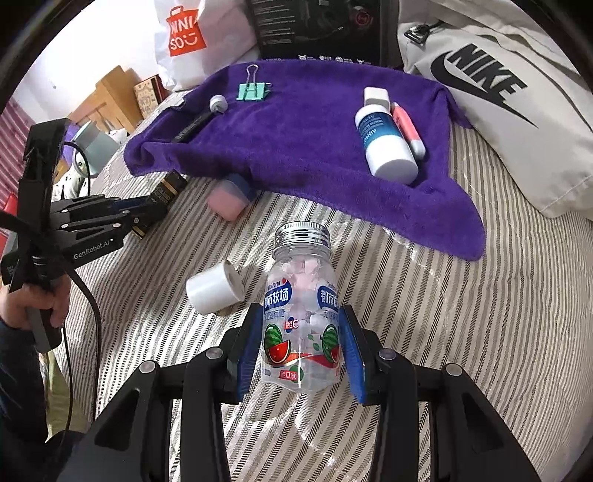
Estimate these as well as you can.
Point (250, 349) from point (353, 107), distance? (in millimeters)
253 millimeters
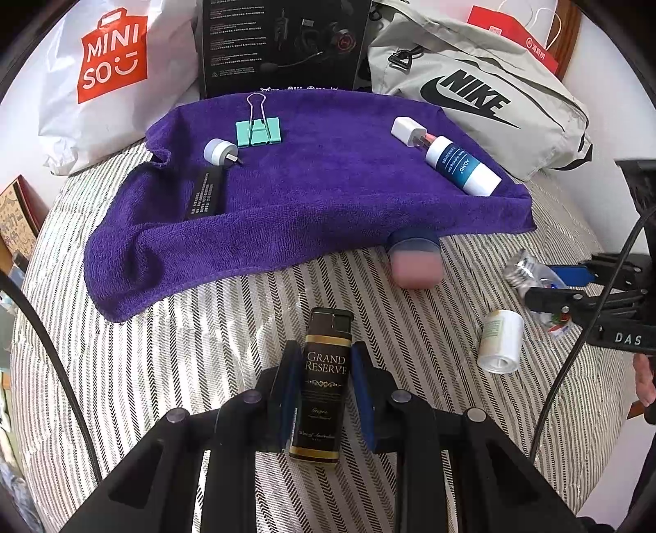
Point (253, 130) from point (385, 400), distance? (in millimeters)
233 millimeters
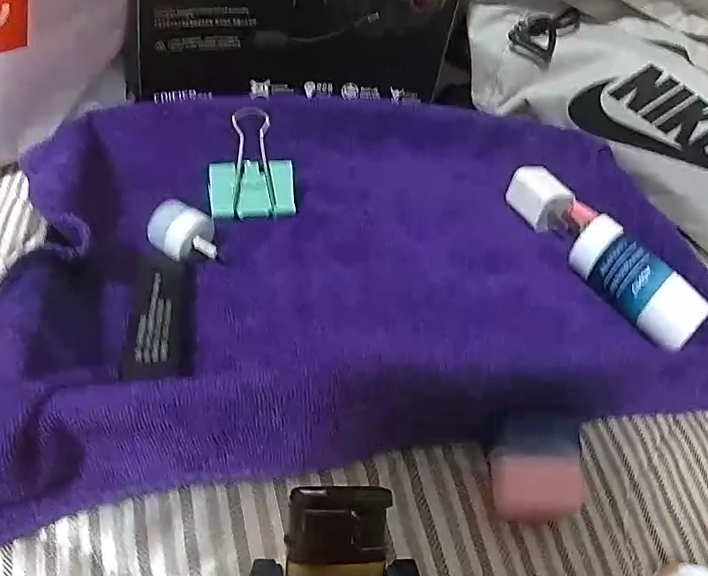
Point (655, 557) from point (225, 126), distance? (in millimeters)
298 millimeters
